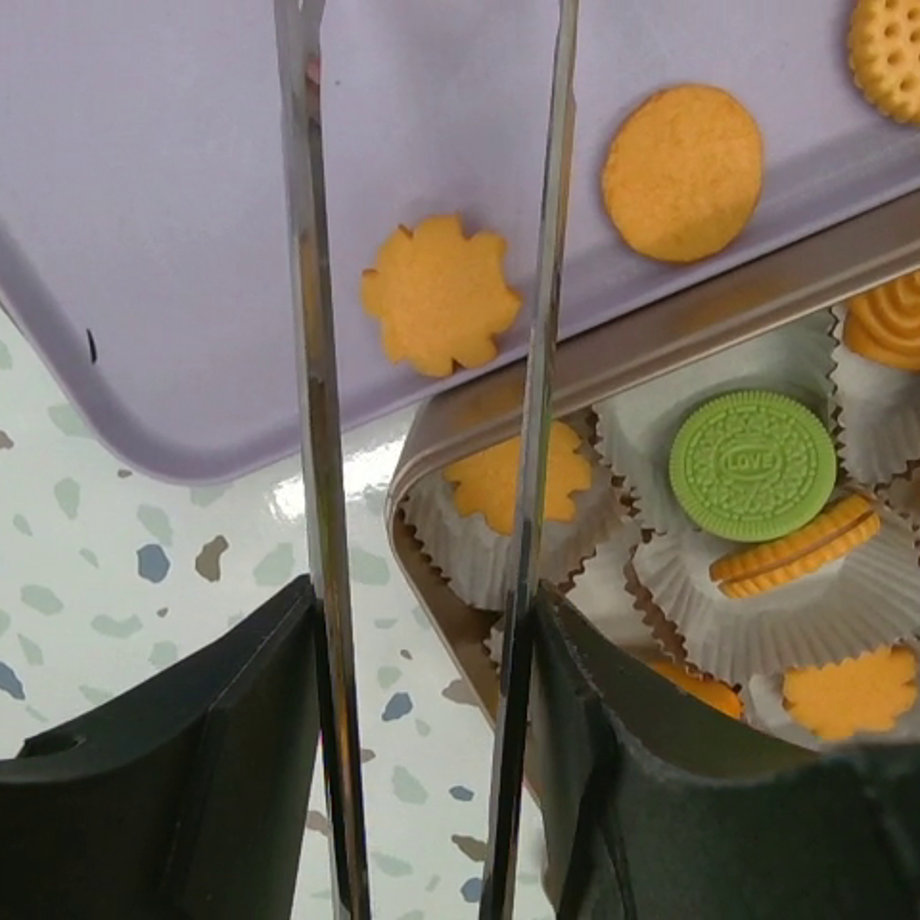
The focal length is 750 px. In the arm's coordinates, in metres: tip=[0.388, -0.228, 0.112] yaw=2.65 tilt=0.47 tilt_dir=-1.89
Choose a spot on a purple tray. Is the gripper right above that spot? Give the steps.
Purple tray: pixel (94, 142)
Going straight down, the gripper lands at: (458, 453)
Offset right in the image ≈ -0.103 m
Offset up in the image ≈ 0.083 m
Image right, in the arm's axes = (cos(yaw), sin(yaw)) = (cos(2.65), sin(2.65)) = (-0.882, 0.472)
Image up, in the arm's axes = (-sin(yaw), cos(yaw)) = (-0.472, -0.882)
Move = offset right × image right + offset up × image up = -0.103 × (-0.882, 0.472) + 0.083 × (-0.472, -0.882) = (0.052, -0.122) m
Target = tip + move = (0.388, -0.228) + (0.052, -0.122) = (0.440, -0.350) m
Distance to move = √(0.052² + (-0.122)²) = 0.133 m
Lined up (within 0.02 m)? 0.133 ≥ 0.02, so no
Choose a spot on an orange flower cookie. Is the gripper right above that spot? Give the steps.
Orange flower cookie: pixel (439, 296)
Going straight down, the gripper lands at: (458, 453)
Offset right in the image ≈ -0.005 m
Offset up in the image ≈ 0.046 m
Image right, in the arm's axes = (cos(yaw), sin(yaw)) = (cos(2.65), sin(2.65)) = (-0.882, 0.472)
Image up, in the arm's axes = (-sin(yaw), cos(yaw)) = (-0.472, -0.882)
Move = offset right × image right + offset up × image up = -0.005 × (-0.882, 0.472) + 0.046 × (-0.472, -0.882) = (-0.017, -0.043) m
Target = tip + move = (0.388, -0.228) + (-0.017, -0.043) = (0.371, -0.271) m
Distance to move = √((-0.017)² + (-0.043)²) = 0.046 m
Lined up (within 0.02 m)? 0.046 ≥ 0.02, so no
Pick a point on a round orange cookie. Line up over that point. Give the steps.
Round orange cookie: pixel (681, 177)
Going straight down, the gripper lands at: (458, 453)
Offset right in the image ≈ 0.056 m
Offset up in the image ≈ 0.077 m
Image right, in the arm's axes = (cos(yaw), sin(yaw)) = (cos(2.65), sin(2.65)) = (-0.882, 0.472)
Image up, in the arm's axes = (-sin(yaw), cos(yaw)) = (-0.472, -0.882)
Move = offset right × image right + offset up × image up = 0.056 × (-0.882, 0.472) + 0.077 × (-0.472, -0.882) = (-0.086, -0.041) m
Target = tip + move = (0.388, -0.228) + (-0.086, -0.041) = (0.302, -0.269) m
Distance to move = √((-0.086)² + (-0.041)²) = 0.095 m
Lined up before the move (within 0.02 m)? 0.095 ≥ 0.02, so no
